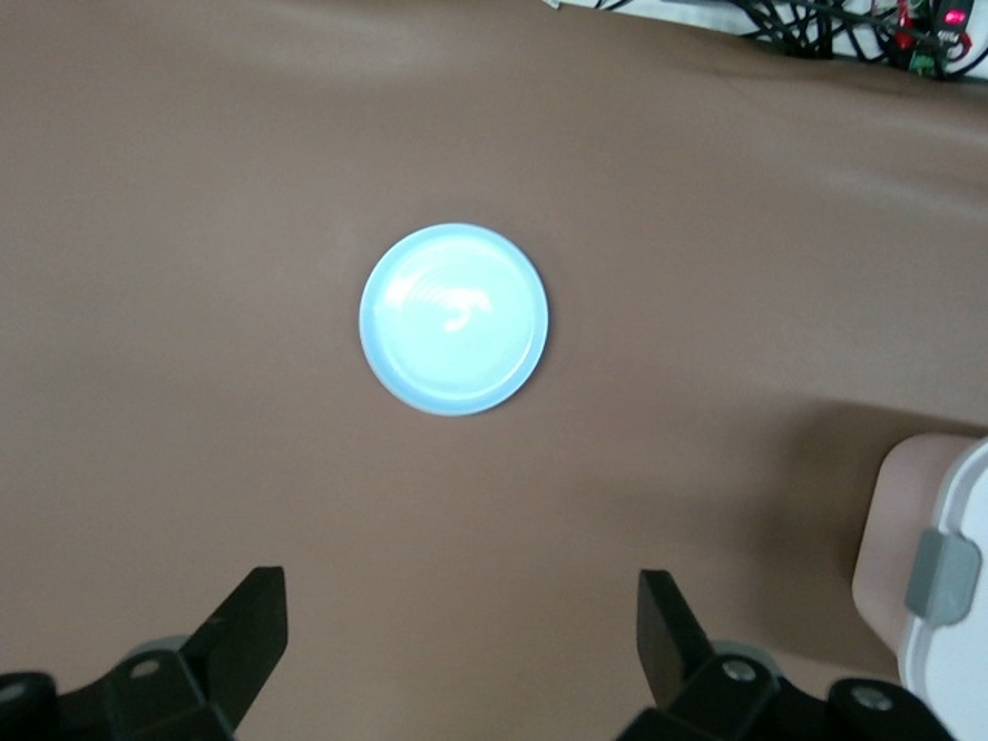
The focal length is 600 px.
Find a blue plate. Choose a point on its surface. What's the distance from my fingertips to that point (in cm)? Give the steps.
Where the fingertips would meet: pixel (461, 603), depth ~ 16.4 cm
Blue plate: pixel (454, 307), depth ~ 59.8 cm
Ahead = object depth - fingertip depth = 59.8 - 16.4 = 43.4 cm
Right of the fingertips ~ -3.4 cm
Down from the fingertips ~ -13.1 cm
Total distance = sqrt(ahead**2 + right**2 + down**2) = sqrt(43.4**2 + (-3.4)**2 + (-13.1)**2) = 45.5 cm
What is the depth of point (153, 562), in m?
0.650
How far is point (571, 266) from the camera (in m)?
0.591
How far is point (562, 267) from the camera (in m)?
0.592
